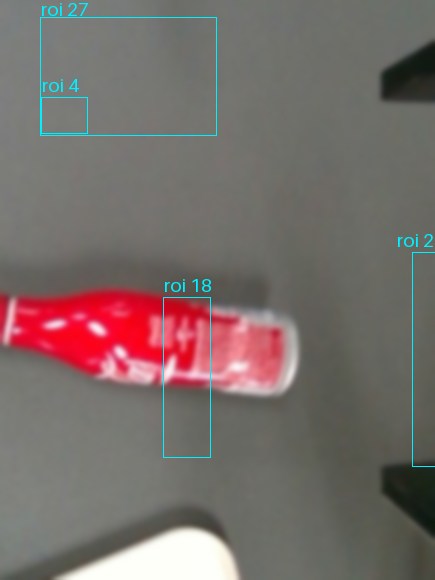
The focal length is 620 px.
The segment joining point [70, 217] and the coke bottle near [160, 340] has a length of 9.7 cm.
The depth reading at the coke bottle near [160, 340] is 33.6 cm.
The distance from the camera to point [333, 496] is 43.1 cm.
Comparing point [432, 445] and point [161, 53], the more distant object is point [432, 445].
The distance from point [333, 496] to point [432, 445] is 8.5 cm.
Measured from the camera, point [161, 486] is 39.1 cm away.
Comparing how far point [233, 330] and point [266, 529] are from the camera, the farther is point [266, 529].
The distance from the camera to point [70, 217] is 36.7 cm.
